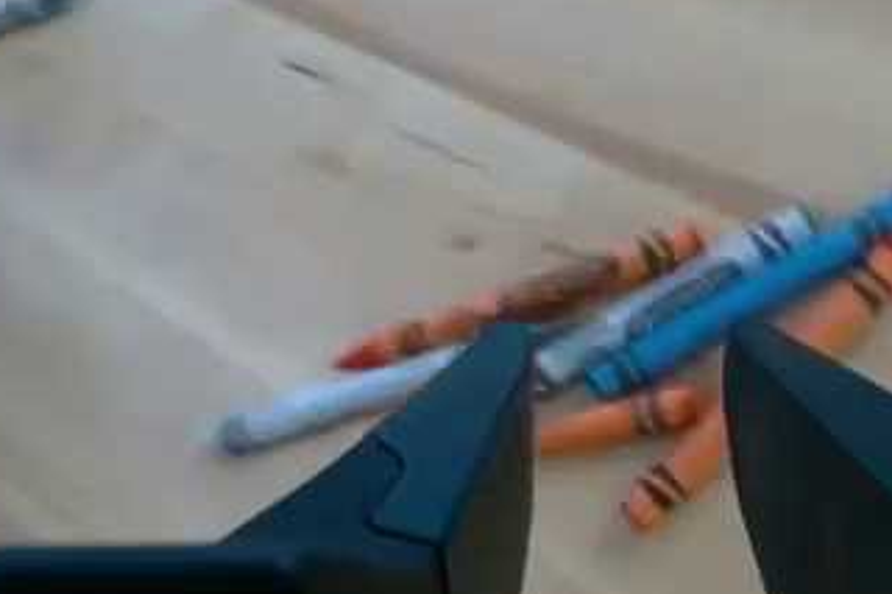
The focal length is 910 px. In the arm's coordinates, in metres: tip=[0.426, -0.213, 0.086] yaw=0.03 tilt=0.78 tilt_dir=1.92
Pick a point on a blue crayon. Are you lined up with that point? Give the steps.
Blue crayon: pixel (662, 349)
Spot straight below the gripper: (736, 441)
Error right in the picture ≈ -0.014 m
Error up in the picture ≈ 0.018 m
Picture right, in the arm's axes = (cos(yaw), sin(yaw)) = (cos(0.03), sin(0.03)) = (1.000, 0.030)
Picture up, in the arm's axes = (-sin(yaw), cos(yaw)) = (-0.030, 1.000)
Move = error right × picture right + error up × picture up = -0.014 × (1.000, 0.030) + 0.018 × (-0.030, 1.000) = (-0.015, 0.018) m
New position = tip + move = (0.426, -0.213) + (-0.015, 0.018) = (0.411, -0.195) m
Length of the move = √((-0.015)² + 0.018²) = 0.023 m
Lined up (within 0.02 m)? 0.023 ≥ 0.02, so no
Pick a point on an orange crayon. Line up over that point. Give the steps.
Orange crayon: pixel (592, 280)
Spot straight below the gripper: (736, 441)
Error right in the picture ≈ -0.030 m
Error up in the picture ≈ 0.036 m
Picture right, in the arm's axes = (cos(yaw), sin(yaw)) = (cos(0.03), sin(0.03)) = (1.000, 0.030)
Picture up, in the arm's axes = (-sin(yaw), cos(yaw)) = (-0.030, 1.000)
Move = error right × picture right + error up × picture up = -0.030 × (1.000, 0.030) + 0.036 × (-0.030, 1.000) = (-0.031, 0.035) m
New position = tip + move = (0.426, -0.213) + (-0.031, 0.035) = (0.395, -0.178) m
Length of the move = √((-0.031)² + 0.035²) = 0.047 m
Lined up to begin with (within 0.02 m)? 0.047 ≥ 0.02, so no
